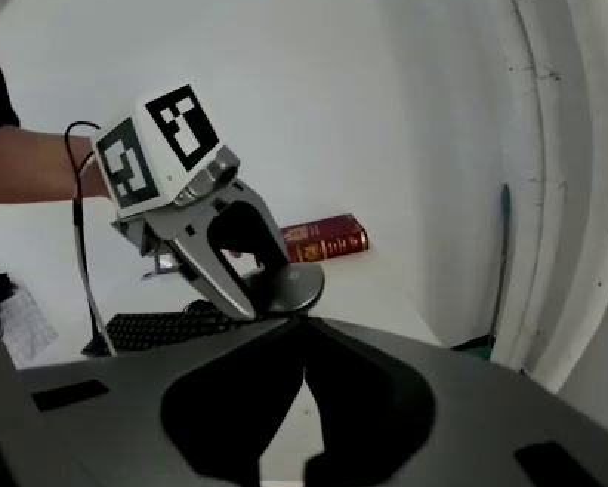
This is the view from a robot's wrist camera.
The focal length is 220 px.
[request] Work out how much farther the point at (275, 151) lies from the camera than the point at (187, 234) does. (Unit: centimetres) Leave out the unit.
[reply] 44.9
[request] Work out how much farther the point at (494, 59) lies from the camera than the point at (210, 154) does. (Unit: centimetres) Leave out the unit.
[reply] 27.7
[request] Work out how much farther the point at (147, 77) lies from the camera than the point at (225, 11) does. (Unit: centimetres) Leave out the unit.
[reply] 7.3
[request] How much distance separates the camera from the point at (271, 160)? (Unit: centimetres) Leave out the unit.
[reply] 61.8
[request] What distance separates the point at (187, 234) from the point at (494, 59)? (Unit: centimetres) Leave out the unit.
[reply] 94.5
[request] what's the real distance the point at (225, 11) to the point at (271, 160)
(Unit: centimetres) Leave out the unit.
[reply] 49.9
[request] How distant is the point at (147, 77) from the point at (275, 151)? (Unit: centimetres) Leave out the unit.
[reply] 50.3
